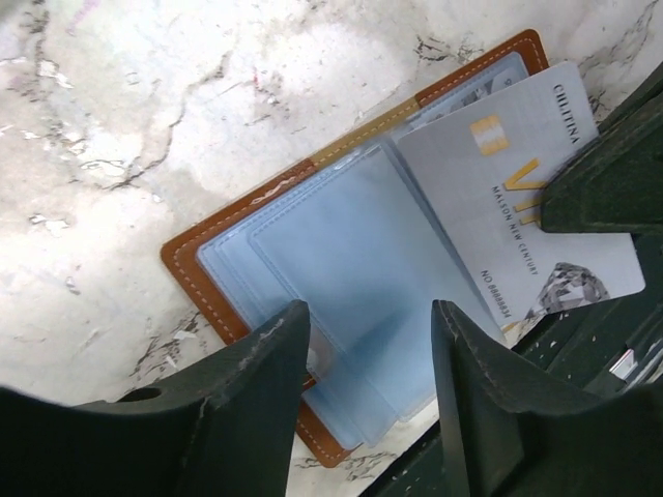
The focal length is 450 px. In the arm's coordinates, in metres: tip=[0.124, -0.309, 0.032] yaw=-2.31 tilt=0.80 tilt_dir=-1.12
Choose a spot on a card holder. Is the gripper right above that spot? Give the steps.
Card holder: pixel (256, 258)
Going straight down, the gripper lands at: (357, 299)
Error right in the picture ≈ -0.035 m
Error up in the picture ≈ 0.016 m
Picture right, in the arm's axes = (cos(yaw), sin(yaw)) = (cos(-2.31), sin(-2.31)) = (-0.674, -0.739)
Picture up, in the arm's axes = (-sin(yaw), cos(yaw)) = (0.739, -0.674)
Move = error right × picture right + error up × picture up = -0.035 × (-0.674, -0.739) + 0.016 × (0.739, -0.674) = (0.035, 0.015) m
New position = tip + move = (0.124, -0.309) + (0.035, 0.015) = (0.159, -0.294) m
Length of the move = √(0.035² + 0.015²) = 0.038 m
Lined up (within 0.02 m)? 0.038 ≥ 0.02, so no
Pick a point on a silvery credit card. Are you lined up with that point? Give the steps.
Silvery credit card: pixel (485, 155)
Going straight down, the gripper lands at: (357, 299)
Error right in the picture ≈ 0.028 m
Error up in the picture ≈ 0.049 m
Picture right, in the arm's axes = (cos(yaw), sin(yaw)) = (cos(-2.31), sin(-2.31)) = (-0.674, -0.739)
Picture up, in the arm's axes = (-sin(yaw), cos(yaw)) = (0.739, -0.674)
Move = error right × picture right + error up × picture up = 0.028 × (-0.674, -0.739) + 0.049 × (0.739, -0.674) = (0.017, -0.054) m
New position = tip + move = (0.124, -0.309) + (0.017, -0.054) = (0.141, -0.363) m
Length of the move = √(0.017² + (-0.054)²) = 0.057 m
Lined up (within 0.02 m)? 0.057 ≥ 0.02, so no
